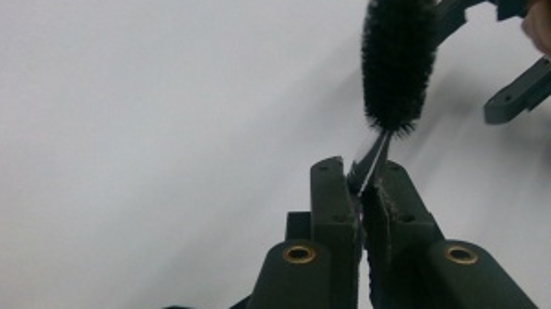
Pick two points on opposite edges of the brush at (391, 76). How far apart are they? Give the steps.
Real size ≈ 1.3 cm
Opposite edges: (364, 74), (426, 80)
Size in pixels = sqrt((426 - 364)^2 + (80 - 74)^2) = 62 px
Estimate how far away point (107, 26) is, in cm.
30.4
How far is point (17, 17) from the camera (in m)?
0.287
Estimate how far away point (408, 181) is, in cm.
10.4
